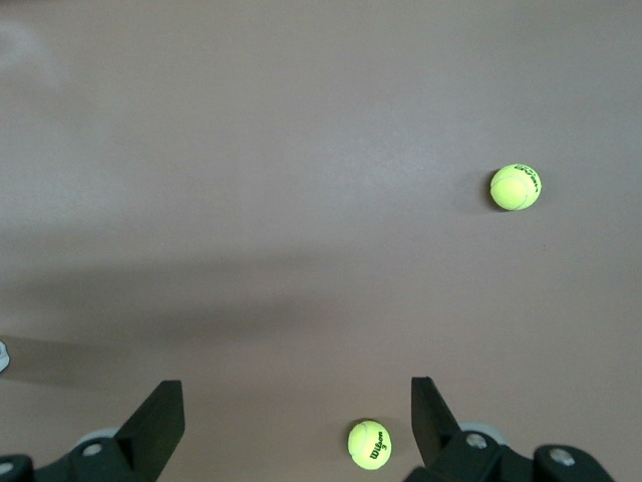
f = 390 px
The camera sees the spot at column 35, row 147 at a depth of 0.60 m.
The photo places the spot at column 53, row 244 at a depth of 0.62 m.
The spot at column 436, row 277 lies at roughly 0.62 m from the camera.
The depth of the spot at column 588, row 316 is 0.62 m.
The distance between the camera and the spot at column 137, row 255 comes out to 0.62 m.
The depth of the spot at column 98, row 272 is 0.62 m.
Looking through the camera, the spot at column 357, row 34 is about 0.58 m away.
